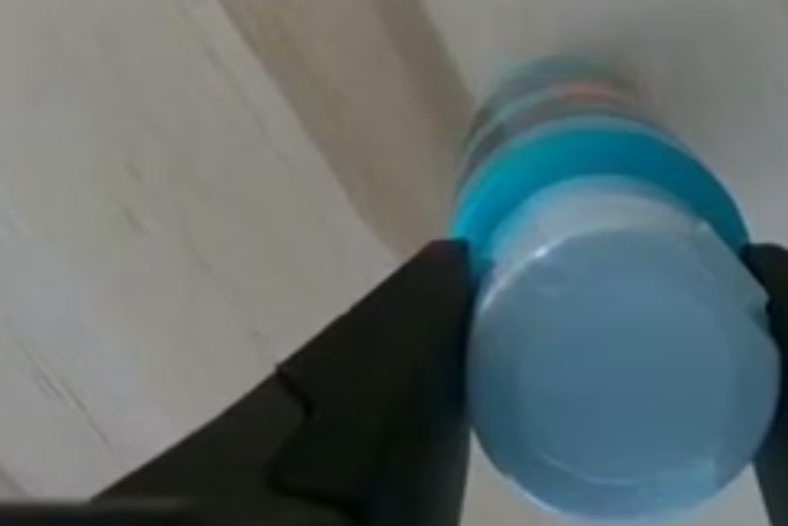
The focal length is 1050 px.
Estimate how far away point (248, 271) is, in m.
0.191
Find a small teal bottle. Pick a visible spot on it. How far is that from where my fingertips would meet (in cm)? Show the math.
Where the fingertips would meet: pixel (609, 312), depth ≈ 11.0 cm
Small teal bottle: pixel (624, 358), depth ≈ 8.9 cm
Ahead = object depth - fingertip depth = 8.9 - 11.0 = -2.1 cm
Right of the fingertips ≈ -0.1 cm
Down from the fingertips ≈ 0.0 cm
Straight-line distance = √(ahead² + right² + down²) = √((-2.1)² + (-0.1)² + 0.0²) = 2.1 cm
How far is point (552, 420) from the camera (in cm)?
9.0
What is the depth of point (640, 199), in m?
0.100
